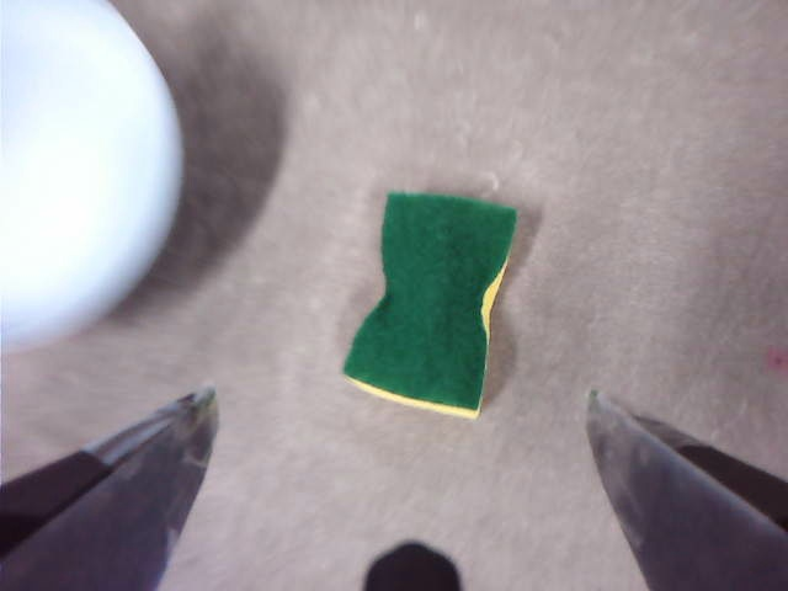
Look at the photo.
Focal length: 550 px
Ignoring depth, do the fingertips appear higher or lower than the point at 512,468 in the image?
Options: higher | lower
higher
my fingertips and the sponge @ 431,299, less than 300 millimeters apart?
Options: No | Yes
Yes
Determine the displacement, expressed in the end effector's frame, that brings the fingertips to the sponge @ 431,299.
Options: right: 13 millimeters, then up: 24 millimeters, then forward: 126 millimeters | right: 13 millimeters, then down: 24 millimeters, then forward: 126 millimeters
right: 13 millimeters, then down: 24 millimeters, then forward: 126 millimeters
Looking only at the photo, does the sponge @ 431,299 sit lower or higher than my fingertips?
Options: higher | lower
higher
